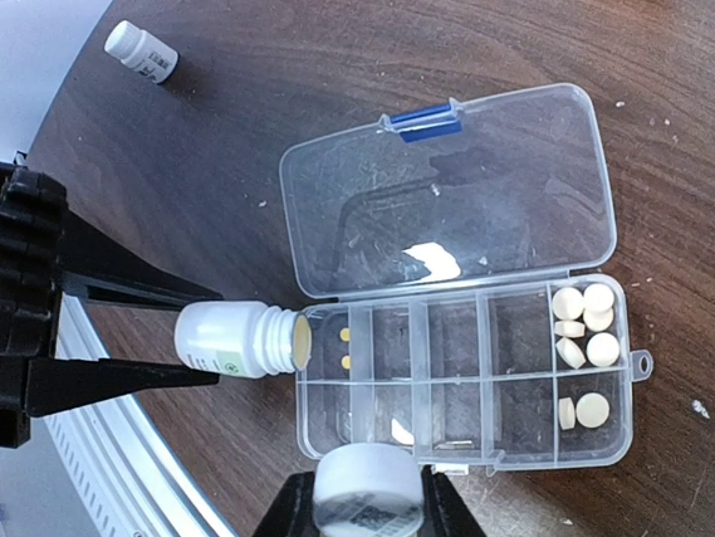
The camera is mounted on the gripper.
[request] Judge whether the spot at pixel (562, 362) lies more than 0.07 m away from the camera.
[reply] Yes.
